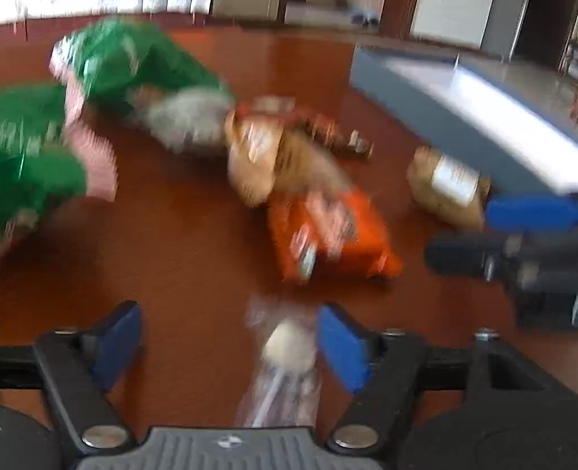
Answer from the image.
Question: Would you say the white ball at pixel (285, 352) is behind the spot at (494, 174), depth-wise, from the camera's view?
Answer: no

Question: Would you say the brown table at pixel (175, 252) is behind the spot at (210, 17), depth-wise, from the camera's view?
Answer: no

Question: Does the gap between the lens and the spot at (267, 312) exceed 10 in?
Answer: no

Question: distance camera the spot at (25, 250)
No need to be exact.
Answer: Looking through the camera, the spot at (25, 250) is about 18 cm away.

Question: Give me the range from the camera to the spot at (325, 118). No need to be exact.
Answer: The distance between the lens and the spot at (325, 118) is 36 cm.

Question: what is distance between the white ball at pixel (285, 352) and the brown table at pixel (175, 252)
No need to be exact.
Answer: The white ball at pixel (285, 352) and the brown table at pixel (175, 252) are 8 cm apart.

